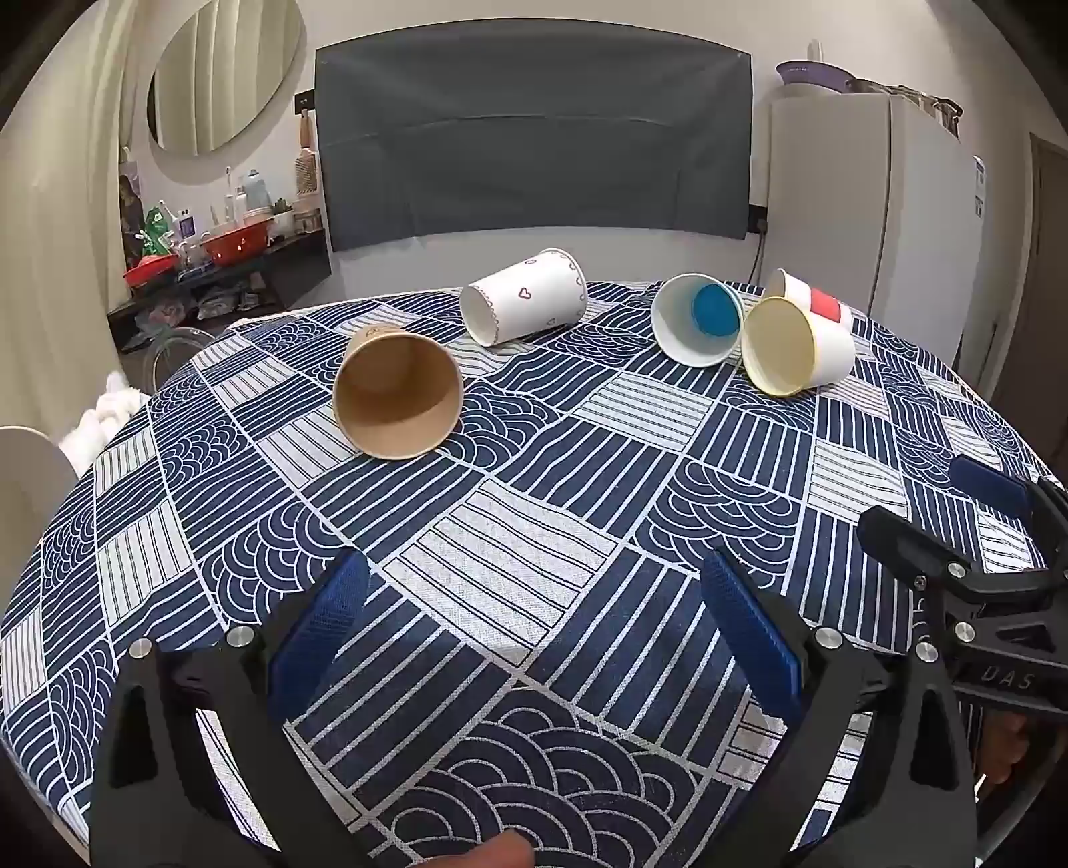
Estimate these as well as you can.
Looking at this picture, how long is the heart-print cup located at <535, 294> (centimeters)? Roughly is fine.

I'd put the heart-print cup located at <535, 294> at 11 centimeters.

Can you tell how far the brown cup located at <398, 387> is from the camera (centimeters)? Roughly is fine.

The depth is 25 centimeters.

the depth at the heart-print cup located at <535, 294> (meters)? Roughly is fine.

Looks like 0.31 meters.

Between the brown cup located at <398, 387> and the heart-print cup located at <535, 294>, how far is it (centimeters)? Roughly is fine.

Straight line: 13 centimeters.

